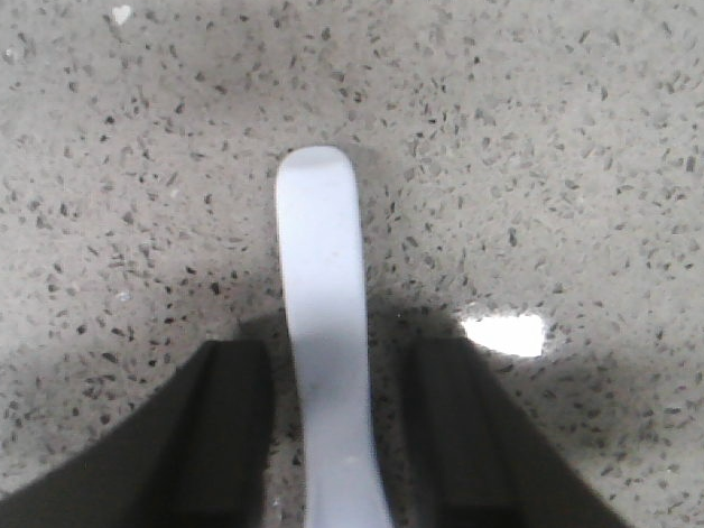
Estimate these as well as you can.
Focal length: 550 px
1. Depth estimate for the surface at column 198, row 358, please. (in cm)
The camera is 9.9cm from the surface at column 198, row 358.
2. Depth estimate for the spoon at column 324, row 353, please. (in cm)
The camera is 11.7cm from the spoon at column 324, row 353.
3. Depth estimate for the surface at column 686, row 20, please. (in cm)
The camera is 12.2cm from the surface at column 686, row 20.
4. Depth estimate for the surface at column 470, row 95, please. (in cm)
The camera is 12.3cm from the surface at column 470, row 95.
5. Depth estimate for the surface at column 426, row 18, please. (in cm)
The camera is 12.1cm from the surface at column 426, row 18.
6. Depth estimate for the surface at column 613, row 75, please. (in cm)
The camera is 12.3cm from the surface at column 613, row 75.
